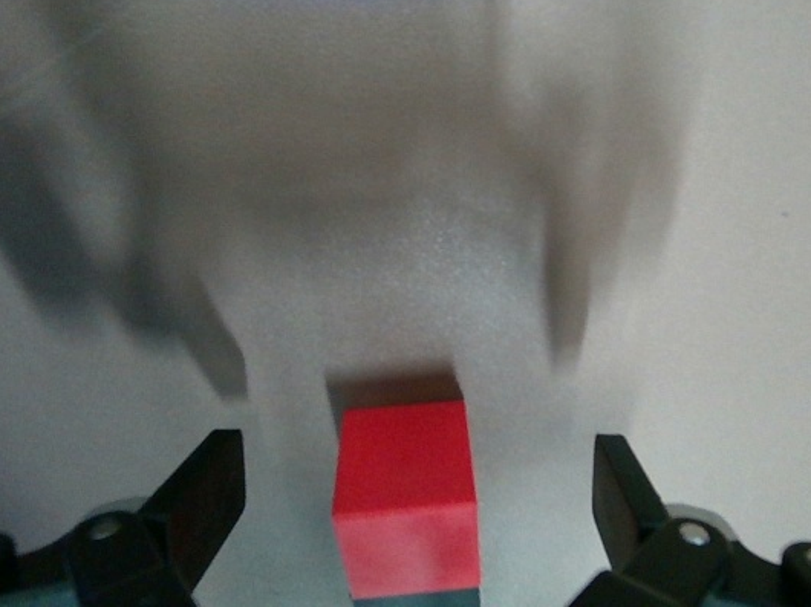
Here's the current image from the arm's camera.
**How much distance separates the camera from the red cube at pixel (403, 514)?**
13.0 centimetres

